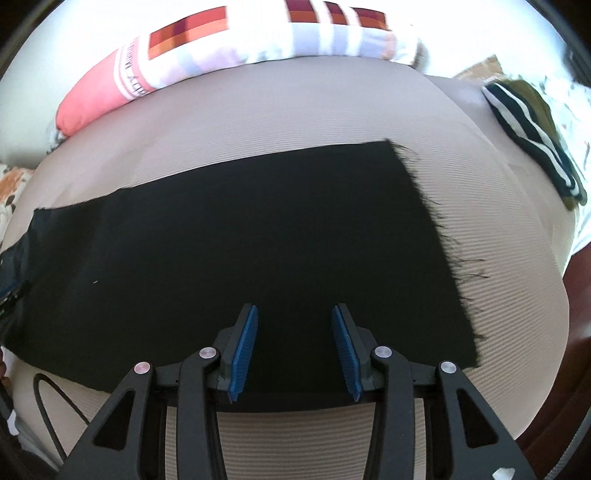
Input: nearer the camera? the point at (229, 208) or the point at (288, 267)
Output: the point at (288, 267)
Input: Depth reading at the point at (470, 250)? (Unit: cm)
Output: about 13.4 centimetres
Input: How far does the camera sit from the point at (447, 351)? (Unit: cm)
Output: about 10.3 centimetres
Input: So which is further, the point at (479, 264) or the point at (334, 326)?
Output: the point at (479, 264)
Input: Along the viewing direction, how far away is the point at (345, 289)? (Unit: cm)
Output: about 12.7 centimetres
